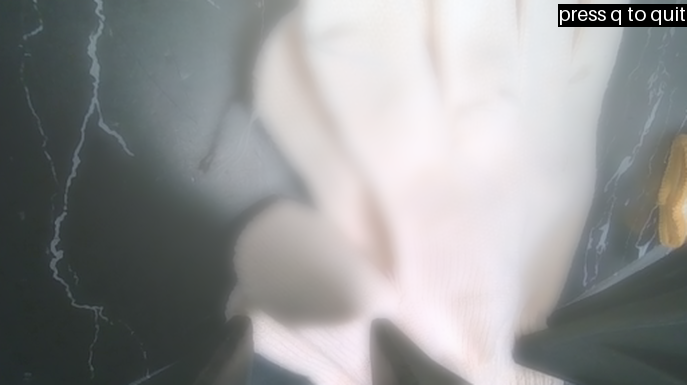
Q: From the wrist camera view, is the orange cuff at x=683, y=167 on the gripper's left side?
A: no
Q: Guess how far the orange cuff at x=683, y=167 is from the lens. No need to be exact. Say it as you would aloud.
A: eleven inches
